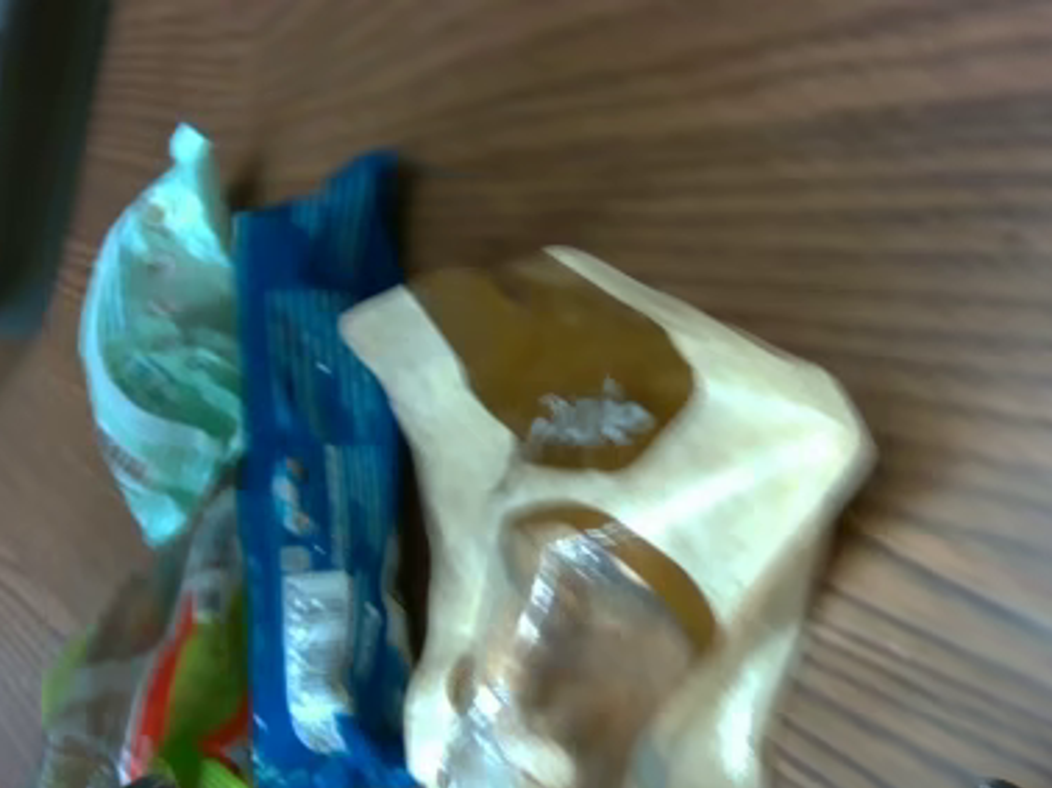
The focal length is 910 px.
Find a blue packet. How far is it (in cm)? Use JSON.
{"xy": [318, 263], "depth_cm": 25.8}
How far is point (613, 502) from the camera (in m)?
0.16
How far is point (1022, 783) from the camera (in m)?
0.16
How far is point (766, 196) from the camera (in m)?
0.20
